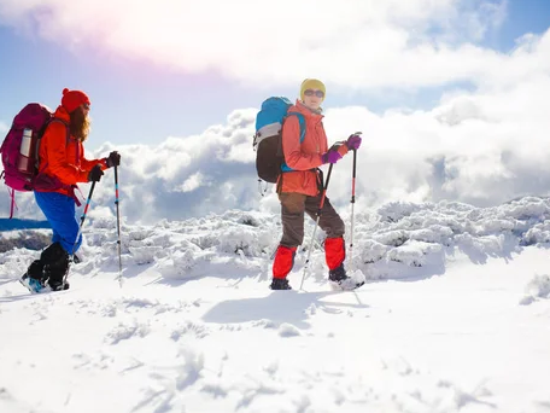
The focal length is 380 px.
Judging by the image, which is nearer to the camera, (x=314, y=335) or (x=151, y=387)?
(x=151, y=387)

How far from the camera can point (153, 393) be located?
5.81 feet

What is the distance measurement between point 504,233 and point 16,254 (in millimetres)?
11061

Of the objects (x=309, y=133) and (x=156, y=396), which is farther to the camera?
(x=309, y=133)

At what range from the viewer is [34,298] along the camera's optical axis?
424cm

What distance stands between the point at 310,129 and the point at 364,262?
8.78 ft

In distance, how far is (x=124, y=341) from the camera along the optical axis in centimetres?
252

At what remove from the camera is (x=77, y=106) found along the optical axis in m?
5.51

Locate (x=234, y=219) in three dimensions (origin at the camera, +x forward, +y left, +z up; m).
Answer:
(10.86, 1.12, -0.35)

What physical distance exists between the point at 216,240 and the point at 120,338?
5.51 metres

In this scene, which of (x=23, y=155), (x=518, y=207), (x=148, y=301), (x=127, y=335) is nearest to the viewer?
(x=127, y=335)

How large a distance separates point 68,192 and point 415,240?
5765mm

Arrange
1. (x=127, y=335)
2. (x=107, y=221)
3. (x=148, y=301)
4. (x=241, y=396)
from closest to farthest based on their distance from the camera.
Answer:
1. (x=241, y=396)
2. (x=127, y=335)
3. (x=148, y=301)
4. (x=107, y=221)

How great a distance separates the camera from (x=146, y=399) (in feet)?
5.66

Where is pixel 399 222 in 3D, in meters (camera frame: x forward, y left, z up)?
(8.02, -2.65, -0.34)

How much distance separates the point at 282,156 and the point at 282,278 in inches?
67.7

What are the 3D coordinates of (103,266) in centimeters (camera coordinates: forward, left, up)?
(791, 344, -119)

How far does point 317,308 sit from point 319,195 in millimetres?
2420

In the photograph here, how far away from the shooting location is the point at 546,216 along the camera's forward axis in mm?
7535

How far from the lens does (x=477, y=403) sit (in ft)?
5.14

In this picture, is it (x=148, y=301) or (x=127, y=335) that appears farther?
(x=148, y=301)

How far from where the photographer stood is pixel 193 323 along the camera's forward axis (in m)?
2.95

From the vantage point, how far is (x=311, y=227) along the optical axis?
895 cm
